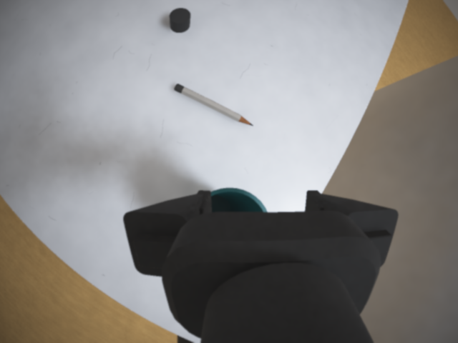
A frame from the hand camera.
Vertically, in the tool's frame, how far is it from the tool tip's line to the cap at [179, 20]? up: 18.1 centimetres
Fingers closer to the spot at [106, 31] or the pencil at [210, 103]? the pencil at [210, 103]
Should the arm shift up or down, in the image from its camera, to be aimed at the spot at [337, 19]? up
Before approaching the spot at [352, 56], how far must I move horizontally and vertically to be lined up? right: 18.1 centimetres / up: 16.2 centimetres
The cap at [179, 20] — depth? about 24.4 centimetres
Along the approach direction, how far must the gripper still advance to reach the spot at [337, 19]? about 26.3 centimetres
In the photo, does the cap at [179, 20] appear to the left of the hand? yes
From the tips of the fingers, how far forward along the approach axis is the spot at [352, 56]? about 24.4 centimetres
